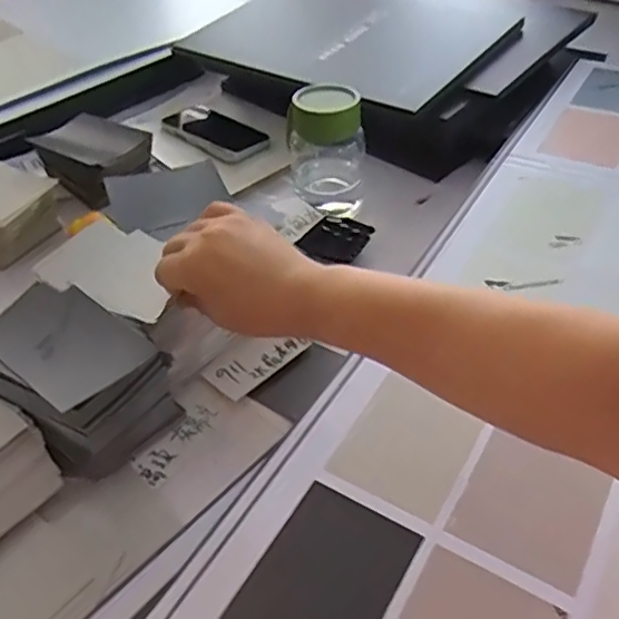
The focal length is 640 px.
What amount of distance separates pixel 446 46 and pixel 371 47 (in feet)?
0.641

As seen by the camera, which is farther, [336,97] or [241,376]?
[336,97]

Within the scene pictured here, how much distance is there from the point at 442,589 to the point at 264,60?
1312 mm

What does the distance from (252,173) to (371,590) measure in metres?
0.541

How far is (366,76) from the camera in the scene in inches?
51.65

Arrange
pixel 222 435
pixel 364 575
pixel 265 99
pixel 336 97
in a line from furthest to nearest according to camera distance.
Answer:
pixel 265 99, pixel 336 97, pixel 222 435, pixel 364 575

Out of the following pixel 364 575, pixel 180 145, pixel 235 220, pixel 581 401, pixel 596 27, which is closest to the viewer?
pixel 581 401

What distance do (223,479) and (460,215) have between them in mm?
401

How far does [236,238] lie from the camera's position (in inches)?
16.51

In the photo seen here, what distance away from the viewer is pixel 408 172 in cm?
75.2

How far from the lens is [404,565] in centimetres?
38.0

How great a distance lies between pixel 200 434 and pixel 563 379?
27.9cm

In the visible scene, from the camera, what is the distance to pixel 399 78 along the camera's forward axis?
4.135ft

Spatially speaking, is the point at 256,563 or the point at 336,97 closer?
the point at 256,563

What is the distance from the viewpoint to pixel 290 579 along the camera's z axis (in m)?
0.377

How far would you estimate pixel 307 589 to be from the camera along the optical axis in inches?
14.66

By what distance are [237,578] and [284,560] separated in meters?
0.029

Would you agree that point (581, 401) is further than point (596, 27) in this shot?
No

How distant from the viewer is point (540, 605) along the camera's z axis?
0.360 meters

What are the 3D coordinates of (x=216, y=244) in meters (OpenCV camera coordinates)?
(-0.061, -0.042, 0.419)

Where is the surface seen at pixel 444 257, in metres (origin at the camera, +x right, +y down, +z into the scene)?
(0.148, -0.057, 0.704)

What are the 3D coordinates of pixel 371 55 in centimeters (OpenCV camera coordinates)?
(12.1, -49.9, 126.0)

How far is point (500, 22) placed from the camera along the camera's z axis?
37.88 inches
